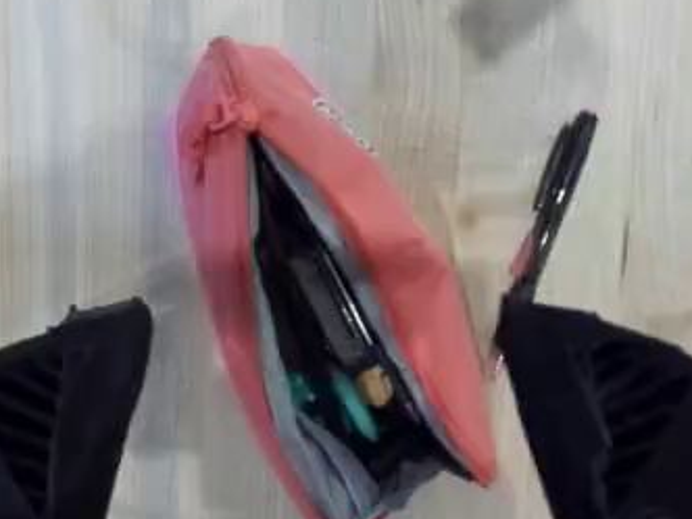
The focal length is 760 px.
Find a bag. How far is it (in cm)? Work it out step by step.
Position in the image: (338, 311)
Edge pixels: (215, 40), (413, 488)
Span in the image = √((413 - 215)² + (488 - 40)²) = 490 px
Physical span ≈ 22.1 cm
Distance from the camera = focal length × physical span / span in the image = 760 × 22.1 / 490 = 34.3 cm
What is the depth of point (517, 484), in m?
0.406
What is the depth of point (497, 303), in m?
0.397
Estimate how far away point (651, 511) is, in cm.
13.0
